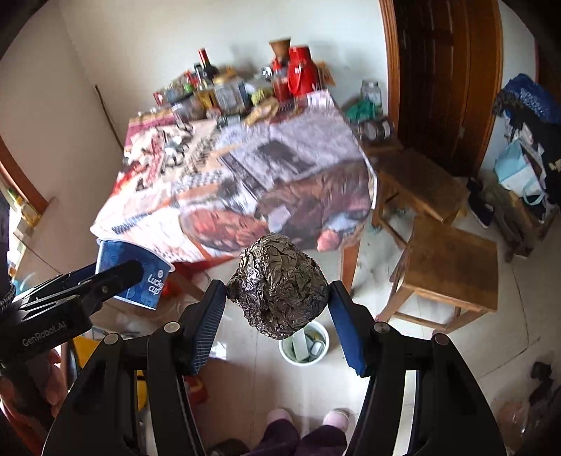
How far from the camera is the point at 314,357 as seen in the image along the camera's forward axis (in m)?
0.750

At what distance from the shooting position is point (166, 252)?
21.57 inches

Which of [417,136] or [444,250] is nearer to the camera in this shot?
[444,250]

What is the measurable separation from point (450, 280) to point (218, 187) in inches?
24.47

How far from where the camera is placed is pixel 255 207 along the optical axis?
15.44 inches

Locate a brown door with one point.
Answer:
(445,70)

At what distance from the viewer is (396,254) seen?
0.963 meters

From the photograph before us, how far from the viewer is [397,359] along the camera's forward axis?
56mm

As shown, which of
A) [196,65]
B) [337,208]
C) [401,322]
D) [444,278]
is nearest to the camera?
[337,208]

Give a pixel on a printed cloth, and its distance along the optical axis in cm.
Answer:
(245, 175), 41.6 cm

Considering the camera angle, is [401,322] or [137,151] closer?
[137,151]

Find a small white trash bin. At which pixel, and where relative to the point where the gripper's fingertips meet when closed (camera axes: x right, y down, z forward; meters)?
[304,345], offset (0.118, 0.409, 0.636)

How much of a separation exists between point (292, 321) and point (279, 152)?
400 millimetres

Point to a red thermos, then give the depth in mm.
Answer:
(301, 71), 500 mm

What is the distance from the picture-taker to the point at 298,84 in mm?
533

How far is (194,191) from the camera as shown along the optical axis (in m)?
0.432

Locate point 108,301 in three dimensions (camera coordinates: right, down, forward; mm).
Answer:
(-825, 348, 809)

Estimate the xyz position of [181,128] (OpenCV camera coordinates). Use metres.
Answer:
(-0.318, -0.357, 0.640)

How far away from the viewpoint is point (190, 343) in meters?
0.070

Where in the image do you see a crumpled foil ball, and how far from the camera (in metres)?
[278,286], 0.102 metres

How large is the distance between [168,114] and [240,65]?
39.4cm

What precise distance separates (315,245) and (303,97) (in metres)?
0.450
